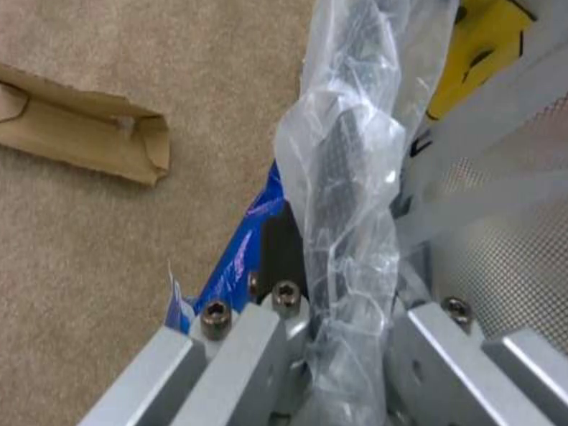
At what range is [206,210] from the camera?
0.417 metres

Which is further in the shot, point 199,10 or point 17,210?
point 199,10

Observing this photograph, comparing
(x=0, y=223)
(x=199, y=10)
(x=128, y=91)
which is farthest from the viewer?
(x=199, y=10)

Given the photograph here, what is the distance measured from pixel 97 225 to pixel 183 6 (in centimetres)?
26.1

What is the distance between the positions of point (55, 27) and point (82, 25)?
0.032 m

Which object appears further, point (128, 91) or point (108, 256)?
point (128, 91)

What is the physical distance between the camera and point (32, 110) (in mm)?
400

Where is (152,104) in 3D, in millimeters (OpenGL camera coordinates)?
(-167, 103, -439)

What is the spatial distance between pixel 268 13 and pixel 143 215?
0.951 ft

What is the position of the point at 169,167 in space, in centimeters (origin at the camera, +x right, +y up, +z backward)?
(-13.9, 4.1, -42.1)

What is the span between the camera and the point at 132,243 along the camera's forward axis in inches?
15.28

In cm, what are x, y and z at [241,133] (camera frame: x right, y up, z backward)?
(-5.5, 7.7, -45.4)

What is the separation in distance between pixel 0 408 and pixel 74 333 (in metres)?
0.076

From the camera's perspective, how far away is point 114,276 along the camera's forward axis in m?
0.375

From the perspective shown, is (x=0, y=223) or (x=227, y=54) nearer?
(x=0, y=223)

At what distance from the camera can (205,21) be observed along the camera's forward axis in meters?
0.491

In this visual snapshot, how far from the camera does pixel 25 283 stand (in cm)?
35.3

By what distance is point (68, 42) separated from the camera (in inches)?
17.29

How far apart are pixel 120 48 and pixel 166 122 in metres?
0.119

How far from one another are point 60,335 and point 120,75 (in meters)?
0.245

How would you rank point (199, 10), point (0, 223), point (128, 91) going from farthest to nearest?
1. point (199, 10)
2. point (128, 91)
3. point (0, 223)

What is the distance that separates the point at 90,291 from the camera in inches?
14.37

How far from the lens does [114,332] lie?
14.15 inches
